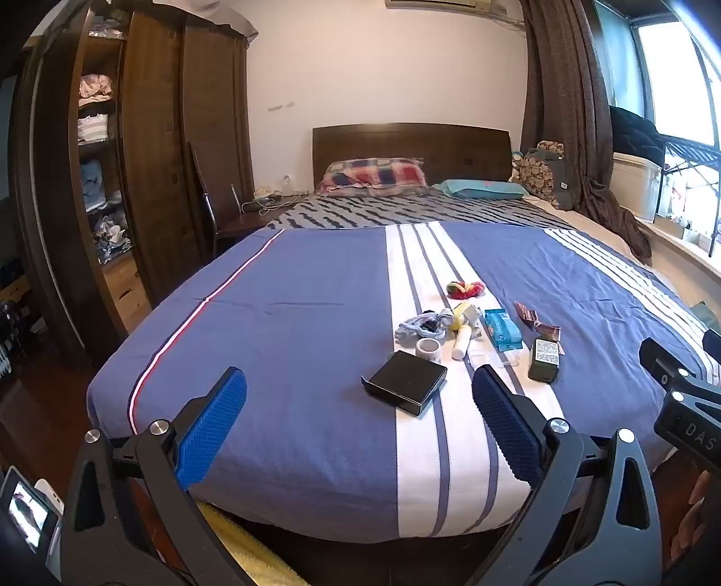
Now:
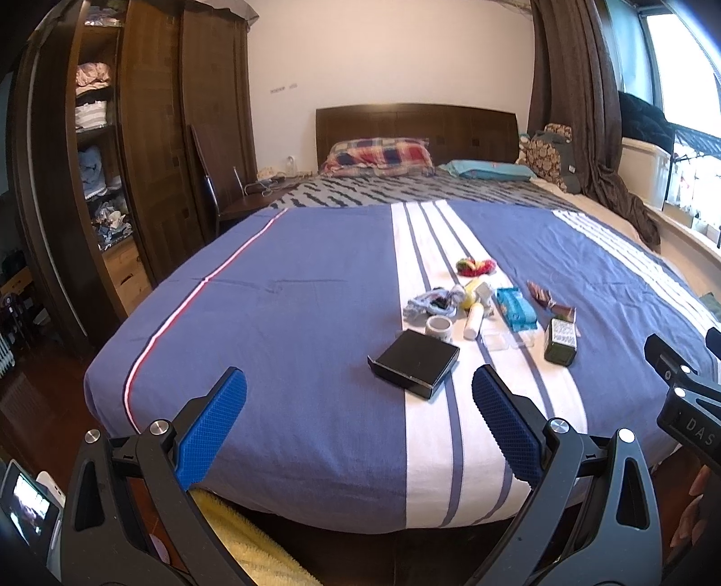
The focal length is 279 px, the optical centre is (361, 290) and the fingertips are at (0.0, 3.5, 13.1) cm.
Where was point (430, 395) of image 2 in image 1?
[419, 412]
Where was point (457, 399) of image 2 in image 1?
[444, 415]
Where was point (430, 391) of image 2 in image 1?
[418, 408]
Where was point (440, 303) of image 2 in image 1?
[430, 326]
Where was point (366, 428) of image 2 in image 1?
[359, 441]
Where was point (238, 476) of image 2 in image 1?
[238, 486]
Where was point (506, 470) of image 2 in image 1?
[490, 480]
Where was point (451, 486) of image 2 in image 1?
[439, 495]
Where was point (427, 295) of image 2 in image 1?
[418, 318]
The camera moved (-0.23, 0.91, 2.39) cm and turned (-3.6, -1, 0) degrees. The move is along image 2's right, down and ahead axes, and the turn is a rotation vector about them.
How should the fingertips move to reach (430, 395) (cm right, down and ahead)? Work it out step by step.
Match in image 1: (419, 412)
Lens distortion: small
Without the rotation = (419, 412) rotated by (3.6, 1, 0) degrees = (423, 392)
Parallax in x = 423 - 430 = -7 px, too small to triangulate
Depth ≈ 25.7 cm
Right of the camera ≈ 6.8 cm
Down from the camera ≈ 10.4 cm
From the fingertips = (right, down, depth) - fingertips = (6.8, 10.4, 25.7) - (0.0, 3.5, 13.1) = (6.8, 6.9, 12.6) cm
Between the fingers? no
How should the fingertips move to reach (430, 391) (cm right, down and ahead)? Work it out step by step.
Match in image 1: (418, 408)
Lens distortion: small
Without the rotation = (418, 408) rotated by (3.6, 1, 0) degrees = (422, 388)
Parallax in x = 422 - 430 = -8 px, too small to triangulate
Depth ≈ 25.5 cm
Right of the camera ≈ 6.7 cm
Down from the camera ≈ 9.9 cm
From the fingertips = (right, down, depth) - fingertips = (6.7, 9.9, 25.5) - (0.0, 3.5, 13.1) = (6.7, 6.4, 12.4) cm
Between the fingers? no
